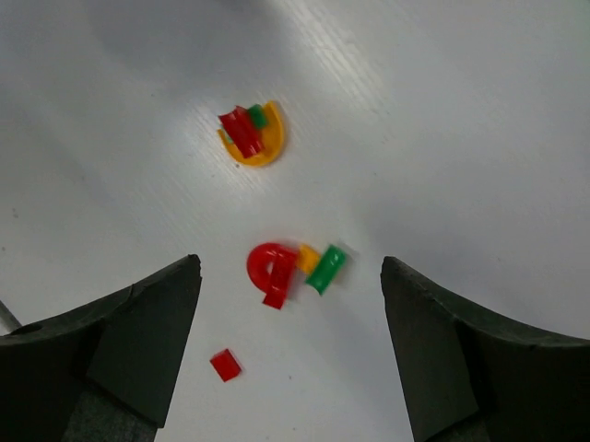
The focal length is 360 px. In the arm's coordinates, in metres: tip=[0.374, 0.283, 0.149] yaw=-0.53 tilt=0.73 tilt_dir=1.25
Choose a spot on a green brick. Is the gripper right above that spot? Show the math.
Green brick: pixel (324, 267)
Spot straight below the gripper: (329, 215)
Offset right in the image ≈ 0.000 m
Offset up in the image ≈ -0.035 m
Image right, in the arm's axes = (cos(yaw), sin(yaw)) = (cos(-0.53), sin(-0.53)) = (0.863, -0.506)
Image up, in the arm's axes = (-sin(yaw), cos(yaw)) = (0.506, 0.863)
Move = offset right × image right + offset up × image up = 0.000 × (0.863, -0.506) + (-0.035) × (0.506, 0.863) = (-0.018, -0.030) m
New position = tip + move = (0.374, 0.283) + (-0.018, -0.030) = (0.356, 0.253) m
Length of the move = √((-0.018)² + (-0.030)²) = 0.035 m
Lined up (within 0.02 m)? 0.035 ≥ 0.02, so no
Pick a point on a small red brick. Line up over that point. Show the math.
Small red brick: pixel (223, 366)
Spot straight below the gripper: (329, 215)
Offset right in the image ≈ -0.091 m
Offset up in the image ≈ -0.134 m
Image right, in the arm's axes = (cos(yaw), sin(yaw)) = (cos(-0.53), sin(-0.53)) = (0.863, -0.506)
Image up, in the arm's axes = (-sin(yaw), cos(yaw)) = (0.506, 0.863)
Move = offset right × image right + offset up × image up = -0.091 × (0.863, -0.506) + (-0.134) × (0.506, 0.863) = (-0.146, -0.070) m
New position = tip + move = (0.374, 0.283) + (-0.146, -0.070) = (0.228, 0.213) m
Length of the move = √((-0.146)² + (-0.070)²) = 0.162 m
Lined up already (within 0.02 m)? 0.162 ≥ 0.02, so no
